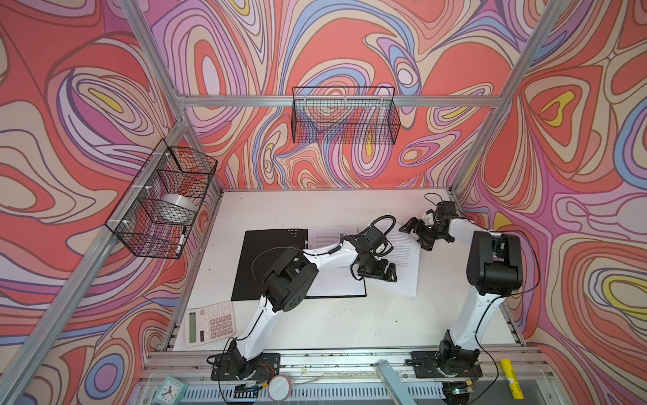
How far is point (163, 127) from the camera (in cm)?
86.0
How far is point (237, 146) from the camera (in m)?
1.088
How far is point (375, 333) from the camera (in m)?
0.816
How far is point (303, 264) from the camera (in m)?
0.578
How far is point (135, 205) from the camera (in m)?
0.670
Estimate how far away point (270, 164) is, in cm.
116.3
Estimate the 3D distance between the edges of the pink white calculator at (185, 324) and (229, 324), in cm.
13.3
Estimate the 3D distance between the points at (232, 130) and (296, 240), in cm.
53.4
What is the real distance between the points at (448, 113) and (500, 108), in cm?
17.6
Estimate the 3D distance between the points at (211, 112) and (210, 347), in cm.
83.9
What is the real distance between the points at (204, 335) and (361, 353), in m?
0.504
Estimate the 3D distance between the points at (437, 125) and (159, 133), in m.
1.054
